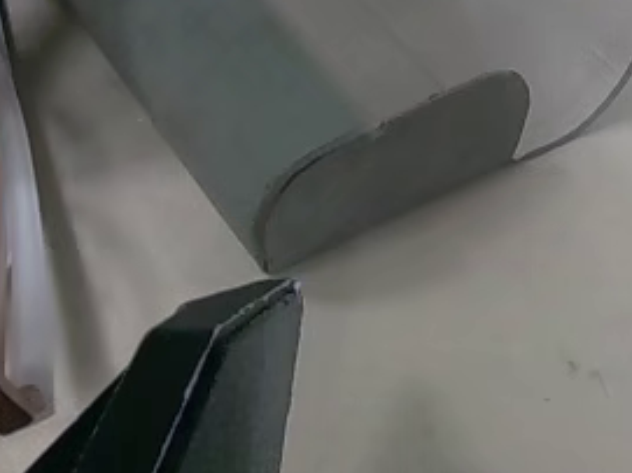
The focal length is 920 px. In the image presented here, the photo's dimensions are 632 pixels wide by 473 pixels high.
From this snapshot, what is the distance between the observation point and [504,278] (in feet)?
0.535

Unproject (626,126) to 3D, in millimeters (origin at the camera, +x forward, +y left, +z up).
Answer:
(189, -66, 23)

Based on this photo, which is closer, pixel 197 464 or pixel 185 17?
pixel 197 464

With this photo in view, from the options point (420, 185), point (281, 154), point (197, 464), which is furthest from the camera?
point (420, 185)

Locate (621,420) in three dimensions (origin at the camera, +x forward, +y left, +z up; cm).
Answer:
(14.8, -5.0, -3.1)

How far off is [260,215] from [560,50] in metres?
0.086

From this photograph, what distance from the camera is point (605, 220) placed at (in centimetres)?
17.3

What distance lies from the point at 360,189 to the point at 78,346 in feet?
0.167

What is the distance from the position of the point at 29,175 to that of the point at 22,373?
0.125 feet

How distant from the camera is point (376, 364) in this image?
0.494ft

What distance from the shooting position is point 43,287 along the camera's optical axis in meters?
0.154

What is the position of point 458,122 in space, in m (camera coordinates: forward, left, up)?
(0.157, -0.025, 0.020)

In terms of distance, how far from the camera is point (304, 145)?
142mm

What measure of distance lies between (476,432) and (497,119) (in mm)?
56

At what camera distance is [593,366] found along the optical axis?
0.154 metres

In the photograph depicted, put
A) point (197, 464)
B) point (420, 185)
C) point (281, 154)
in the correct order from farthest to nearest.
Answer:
point (420, 185)
point (281, 154)
point (197, 464)

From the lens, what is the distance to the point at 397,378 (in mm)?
149

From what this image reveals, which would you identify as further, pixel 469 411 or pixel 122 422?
pixel 469 411

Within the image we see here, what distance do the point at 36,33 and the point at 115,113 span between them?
27mm

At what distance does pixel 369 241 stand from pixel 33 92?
0.069 m

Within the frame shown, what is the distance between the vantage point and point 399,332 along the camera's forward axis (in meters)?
0.155

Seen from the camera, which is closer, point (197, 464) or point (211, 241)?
point (197, 464)

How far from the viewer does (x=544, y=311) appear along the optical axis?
0.160 metres
